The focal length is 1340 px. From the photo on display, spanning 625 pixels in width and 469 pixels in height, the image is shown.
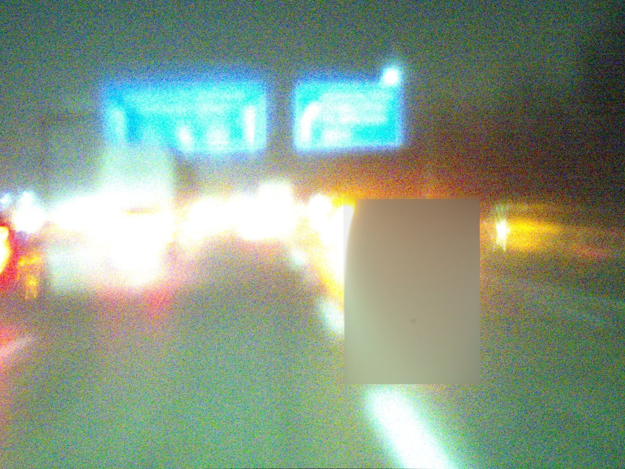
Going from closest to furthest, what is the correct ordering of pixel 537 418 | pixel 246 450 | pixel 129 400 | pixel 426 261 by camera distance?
pixel 246 450 → pixel 537 418 → pixel 129 400 → pixel 426 261

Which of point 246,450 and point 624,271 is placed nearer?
point 246,450

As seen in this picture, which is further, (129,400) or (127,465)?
(129,400)

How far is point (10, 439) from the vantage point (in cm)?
904

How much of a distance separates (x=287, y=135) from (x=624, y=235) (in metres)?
46.7

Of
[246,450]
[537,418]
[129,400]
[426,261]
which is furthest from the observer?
[426,261]

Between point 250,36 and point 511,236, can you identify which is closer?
point 511,236

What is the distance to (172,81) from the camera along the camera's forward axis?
253ft

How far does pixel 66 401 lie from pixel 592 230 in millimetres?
22761

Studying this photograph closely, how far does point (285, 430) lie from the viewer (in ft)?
31.2

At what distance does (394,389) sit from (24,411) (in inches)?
119

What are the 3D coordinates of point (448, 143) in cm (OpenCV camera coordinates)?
(787, -521, 7734)

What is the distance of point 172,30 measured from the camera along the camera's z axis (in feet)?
252

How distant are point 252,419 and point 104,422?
1101mm

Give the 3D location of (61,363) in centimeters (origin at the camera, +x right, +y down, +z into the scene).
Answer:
(-252, 129, 1343)

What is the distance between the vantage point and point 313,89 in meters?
77.3

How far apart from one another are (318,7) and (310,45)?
2213mm

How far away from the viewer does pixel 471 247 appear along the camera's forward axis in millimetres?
30635

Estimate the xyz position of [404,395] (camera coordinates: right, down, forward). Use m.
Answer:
(0.76, 1.31, 10.99)

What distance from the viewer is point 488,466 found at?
821cm

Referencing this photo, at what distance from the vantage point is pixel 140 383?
38.6 ft

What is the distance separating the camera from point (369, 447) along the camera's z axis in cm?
902

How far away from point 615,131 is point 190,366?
2055 cm
